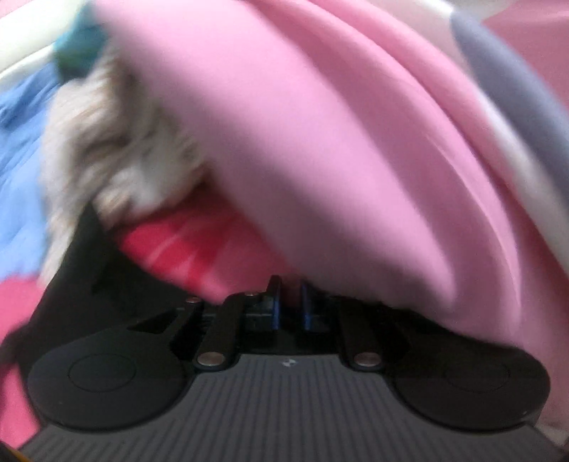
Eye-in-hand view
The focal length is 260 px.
### Say the depth of the spot at (123, 231). Answer in m. Tell me briefly.
Its depth is about 0.187m.

### Please tell me the depth of the spot at (416, 292) as seen from the camera. Answer in m. Tell me briefly.
It's roughly 0.071m from the lens.

### Given 0.03m, is the spot at (158, 348) nearer the camera than that? Answer yes or no.
No.

### how far away is the spot at (144, 178) from the camera in this shot
Answer in m. Tell me briefly.
About 0.171m from the camera.

### At what distance from the camera does the spot at (111, 119) appear, in m? Tell me briefly.
It's 0.146m away.

### Looking at this photo, what's the depth of the spot at (75, 153), in m? Tell me briefly.
About 0.134m.

